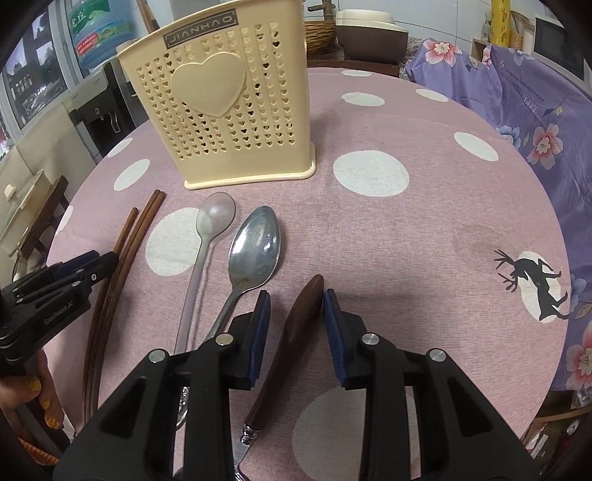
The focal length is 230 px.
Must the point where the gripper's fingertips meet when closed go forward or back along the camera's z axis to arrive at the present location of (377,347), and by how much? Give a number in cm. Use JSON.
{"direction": "back", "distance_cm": 6.1}

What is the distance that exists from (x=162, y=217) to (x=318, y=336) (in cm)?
17.6

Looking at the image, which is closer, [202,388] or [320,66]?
[202,388]

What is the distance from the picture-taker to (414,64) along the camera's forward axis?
0.486m

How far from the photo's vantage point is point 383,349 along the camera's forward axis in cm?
6.7

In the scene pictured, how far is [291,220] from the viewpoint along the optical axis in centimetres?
16.9

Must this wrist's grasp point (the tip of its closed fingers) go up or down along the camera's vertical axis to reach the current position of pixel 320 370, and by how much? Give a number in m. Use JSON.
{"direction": "down", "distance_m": 0.034}

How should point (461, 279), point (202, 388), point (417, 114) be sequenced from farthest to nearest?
1. point (417, 114)
2. point (461, 279)
3. point (202, 388)

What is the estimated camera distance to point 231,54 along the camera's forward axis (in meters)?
0.105

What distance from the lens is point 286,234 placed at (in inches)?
6.41

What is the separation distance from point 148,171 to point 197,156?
0.134 meters

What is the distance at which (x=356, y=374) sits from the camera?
0.060 m

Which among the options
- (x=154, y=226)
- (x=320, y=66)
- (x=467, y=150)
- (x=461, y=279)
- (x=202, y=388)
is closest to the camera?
(x=202, y=388)

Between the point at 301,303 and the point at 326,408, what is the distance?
0.198 feet

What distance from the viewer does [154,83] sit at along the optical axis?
0.114 metres

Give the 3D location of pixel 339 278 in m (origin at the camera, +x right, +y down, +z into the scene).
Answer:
(0.027, 0.024, 0.138)

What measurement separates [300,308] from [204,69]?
0.164m

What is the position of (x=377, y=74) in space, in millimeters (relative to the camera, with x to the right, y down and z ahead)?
(193, -391, 412)

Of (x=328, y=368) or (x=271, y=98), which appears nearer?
(x=328, y=368)

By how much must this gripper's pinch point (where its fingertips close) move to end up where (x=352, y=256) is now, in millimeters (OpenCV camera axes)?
(36, -25, 17)

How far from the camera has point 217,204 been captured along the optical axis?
167 mm

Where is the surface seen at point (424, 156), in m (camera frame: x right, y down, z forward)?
(0.136, -0.088, 0.204)

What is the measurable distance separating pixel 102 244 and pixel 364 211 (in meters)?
0.268

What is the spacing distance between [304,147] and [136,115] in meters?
0.893

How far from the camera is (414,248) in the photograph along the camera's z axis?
0.143 meters

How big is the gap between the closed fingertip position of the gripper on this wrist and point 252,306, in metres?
0.029

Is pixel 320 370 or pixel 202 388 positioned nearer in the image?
pixel 202 388
